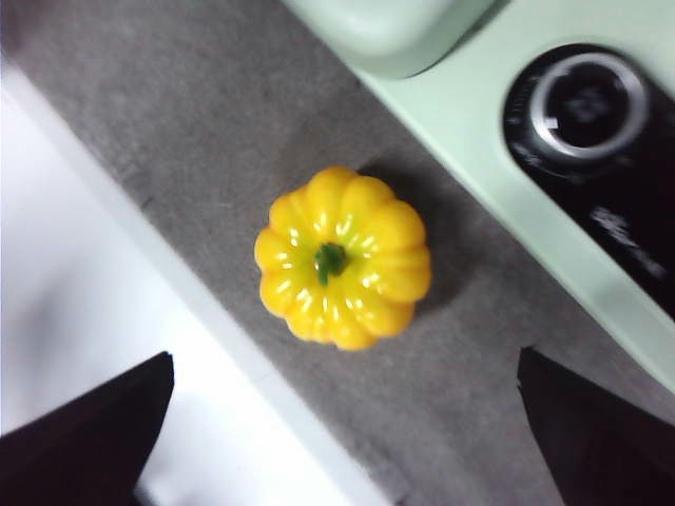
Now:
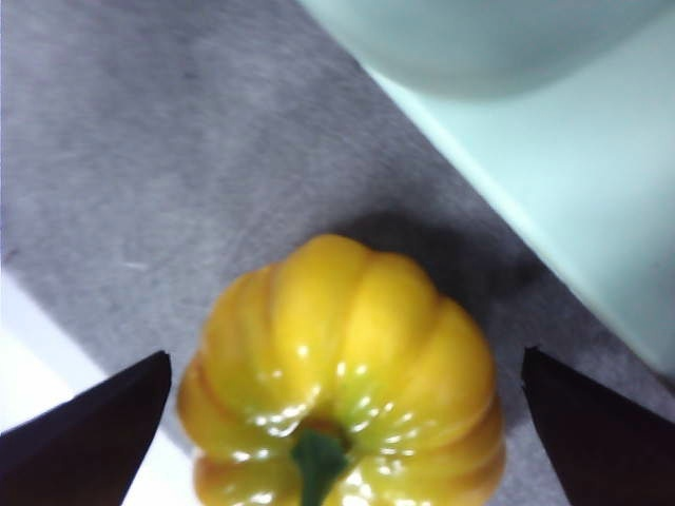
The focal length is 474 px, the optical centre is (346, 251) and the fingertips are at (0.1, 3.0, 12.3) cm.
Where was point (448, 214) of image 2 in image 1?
[408, 166]
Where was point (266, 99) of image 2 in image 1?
[307, 105]
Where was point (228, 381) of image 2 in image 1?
[283, 229]
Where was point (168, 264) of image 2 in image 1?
[245, 203]
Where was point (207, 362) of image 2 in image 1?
[273, 224]
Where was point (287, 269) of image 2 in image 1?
[313, 182]
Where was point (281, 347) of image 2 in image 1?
[310, 212]
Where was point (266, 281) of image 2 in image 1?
[303, 188]
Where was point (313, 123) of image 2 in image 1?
[333, 117]
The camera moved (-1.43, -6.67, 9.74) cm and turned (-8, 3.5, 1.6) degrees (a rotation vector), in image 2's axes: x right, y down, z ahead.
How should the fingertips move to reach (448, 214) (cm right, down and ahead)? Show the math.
Match in image 1: (408, 166)
Lens distortion: small
Without the rotation = (408, 166) rotated by (8, -3.5, -1.6) degrees = (377, 95)
Disparity in y = 95 - 214 = -119 px
Pixels from centre = 95 - 251 = -156 px
Depth = (focal length * move down - pixels from centre * move ahead) / disparity = (474 * (-6.67) - (-156) * 9.74) / (-119) = (-3161.58 - (-1519.44)) / (-119) = -1642.14 / (-119) = 13.8 cm
Right of the camera = (x - centre x) * depth / focal length = (448 - 346) * 13.8 / 474 = 3.0 cm
Down from the camera = (y - centre y) * depth / focal length = (214 - 251) * 13.8 / 474 = -1.1 cm
Offset = (right, down, depth) - fingertips = (3.0, -1.1, 13.8) - (0.1, 3.0, 12.3) = (2.9, -4.1, 1.5) cm
Between the fingers? no
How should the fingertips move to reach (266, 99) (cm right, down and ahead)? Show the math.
Match in image 1: (307, 105)
Lens distortion: small
Without the rotation = (307, 105) rotated by (8, -3.5, -1.6) degrees = (269, 29)
Disparity in y = 29 - 99 = -70 px
Pixels from centre = 29 - 251 = -222 px
Depth = (focal length * move down - pixels from centre * move ahead) / disparity = (474 * (-6.67) - (-222) * 9.74) / (-70) = (-3161.58 - (-2162.28)) / (-70) = -999.3 / (-70) = 14.3 cm
Right of the camera = (x - centre x) * depth / focal length = (266 - 346) * 14.3 / 474 = -2.4 cm
Down from the camera = (y - centre y) * depth / focal length = (99 - 251) * 14.3 / 474 = -4.6 cm
Offset = (right, down, depth) - fingertips = (-2.4, -4.6, 14.3) - (0.1, 3.0, 12.3) = (-2.5, -7.6, 2.0) cm
Between the fingers? no
